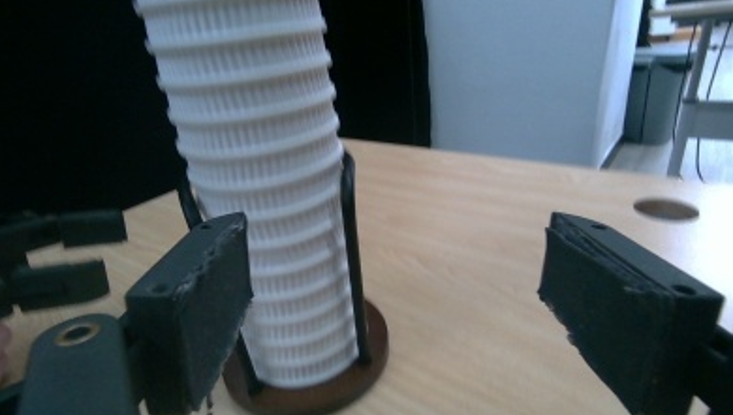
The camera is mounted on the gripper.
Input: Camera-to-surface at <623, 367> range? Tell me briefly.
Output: Approximately 2.8 inches.
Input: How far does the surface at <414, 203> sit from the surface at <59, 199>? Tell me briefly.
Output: About 38.3 inches apart.
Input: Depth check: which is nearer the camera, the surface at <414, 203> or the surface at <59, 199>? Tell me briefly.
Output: Going with the surface at <414, 203>.
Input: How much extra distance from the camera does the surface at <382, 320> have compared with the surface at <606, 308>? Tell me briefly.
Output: By about 7.7 inches.
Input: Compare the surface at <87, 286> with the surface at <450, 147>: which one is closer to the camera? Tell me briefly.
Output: The surface at <87, 286> is the nearer one.
